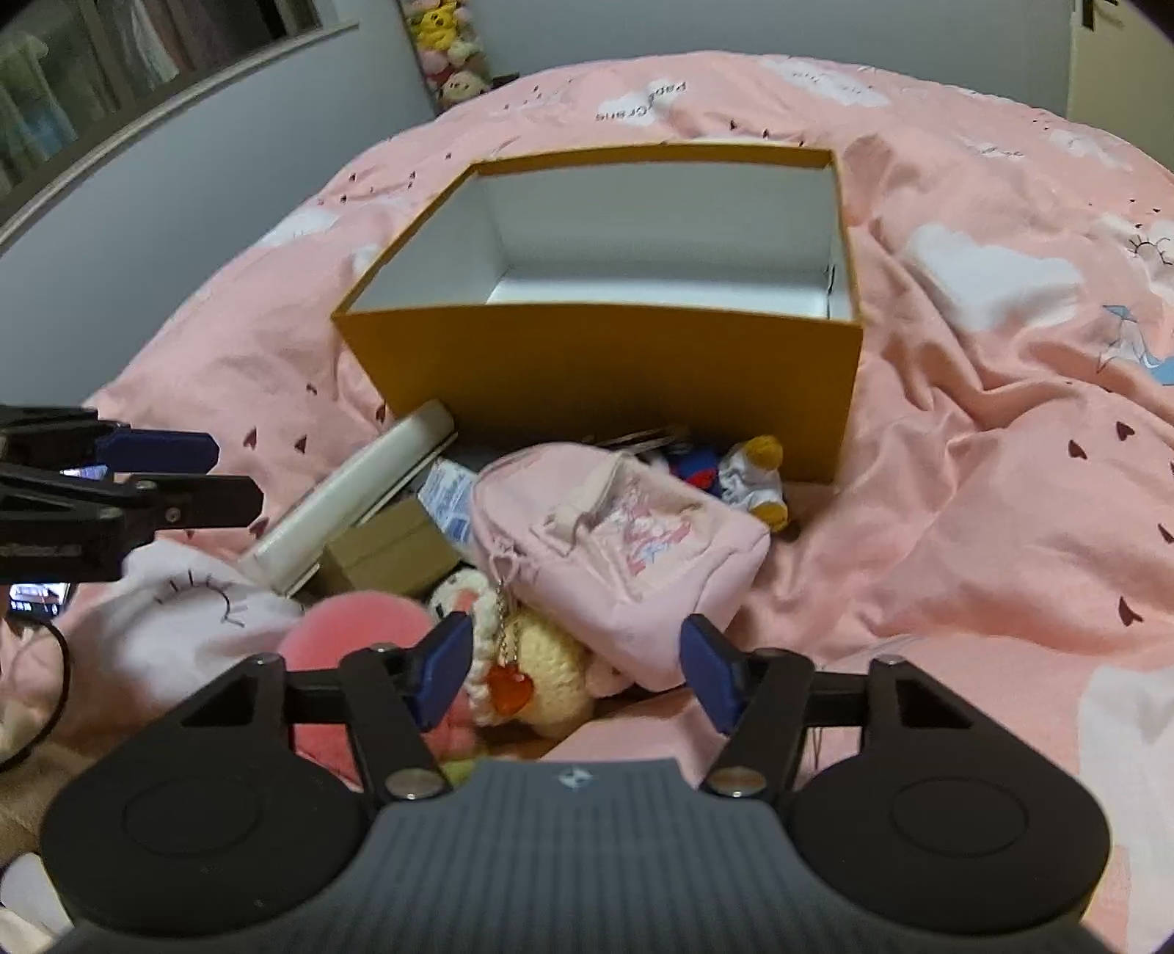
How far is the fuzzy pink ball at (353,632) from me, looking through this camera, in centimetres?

20.4 centimetres

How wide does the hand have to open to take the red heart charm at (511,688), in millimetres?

19 millimetres

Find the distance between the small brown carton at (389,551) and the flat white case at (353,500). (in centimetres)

5.5 centimetres

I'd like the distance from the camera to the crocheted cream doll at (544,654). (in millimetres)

208 millimetres

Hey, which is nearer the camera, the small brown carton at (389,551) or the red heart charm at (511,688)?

the red heart charm

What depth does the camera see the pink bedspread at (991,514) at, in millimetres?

188 millimetres

